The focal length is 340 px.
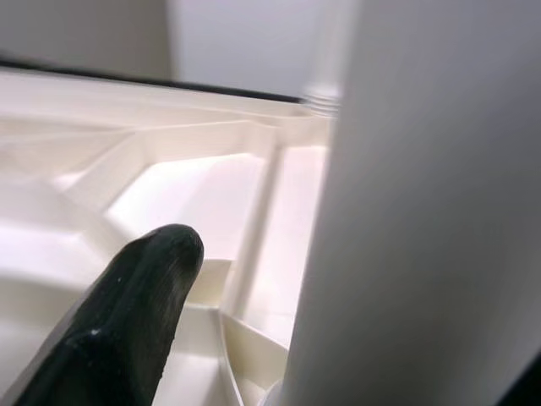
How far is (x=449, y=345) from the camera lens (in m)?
0.06

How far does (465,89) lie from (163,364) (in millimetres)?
74

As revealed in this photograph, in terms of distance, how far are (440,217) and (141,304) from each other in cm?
5.4

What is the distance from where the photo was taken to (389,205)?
49 mm

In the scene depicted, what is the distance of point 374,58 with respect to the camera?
0.165 ft

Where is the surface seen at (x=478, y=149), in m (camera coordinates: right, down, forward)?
(0.027, -0.006, 0.044)

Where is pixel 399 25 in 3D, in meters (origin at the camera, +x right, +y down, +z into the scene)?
(0.017, -0.022, 0.044)

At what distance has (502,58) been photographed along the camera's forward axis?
4.0cm

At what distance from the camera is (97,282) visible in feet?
0.21

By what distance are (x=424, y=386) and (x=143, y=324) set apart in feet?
0.18

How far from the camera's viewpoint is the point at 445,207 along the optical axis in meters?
0.05

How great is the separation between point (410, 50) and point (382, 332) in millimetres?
45

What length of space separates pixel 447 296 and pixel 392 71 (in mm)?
36

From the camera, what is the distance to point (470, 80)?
0.04m

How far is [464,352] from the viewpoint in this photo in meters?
0.06

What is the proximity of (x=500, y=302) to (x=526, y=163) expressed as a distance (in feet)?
0.07

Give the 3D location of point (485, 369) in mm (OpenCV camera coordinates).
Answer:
(37, 29, 59)

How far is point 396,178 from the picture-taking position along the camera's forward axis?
0.05 m
